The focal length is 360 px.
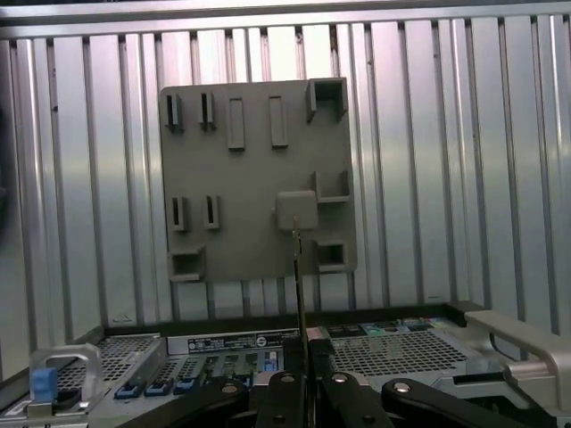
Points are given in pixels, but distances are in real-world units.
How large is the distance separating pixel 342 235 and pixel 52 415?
29.5 centimetres

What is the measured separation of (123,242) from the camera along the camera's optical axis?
0.391 m

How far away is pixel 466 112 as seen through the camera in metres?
0.409

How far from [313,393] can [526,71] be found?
460 mm

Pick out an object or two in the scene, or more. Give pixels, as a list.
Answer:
- ram stick (297,268)

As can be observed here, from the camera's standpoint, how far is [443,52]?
0.407 m

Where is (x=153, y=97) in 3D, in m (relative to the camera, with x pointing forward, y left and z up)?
(0.394, 0.146, 0.136)

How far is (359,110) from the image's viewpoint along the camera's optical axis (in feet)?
1.322

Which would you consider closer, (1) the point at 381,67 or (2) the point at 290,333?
(2) the point at 290,333

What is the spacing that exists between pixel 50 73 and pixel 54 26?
2.04 inches

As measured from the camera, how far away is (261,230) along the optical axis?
0.391 meters

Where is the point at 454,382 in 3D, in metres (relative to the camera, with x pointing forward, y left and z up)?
(0.251, -0.122, -0.117)

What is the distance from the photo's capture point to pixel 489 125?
0.409m

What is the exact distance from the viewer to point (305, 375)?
123 millimetres

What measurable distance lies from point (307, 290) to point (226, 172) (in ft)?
0.523

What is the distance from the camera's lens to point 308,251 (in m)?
0.393

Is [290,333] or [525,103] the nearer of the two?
[290,333]
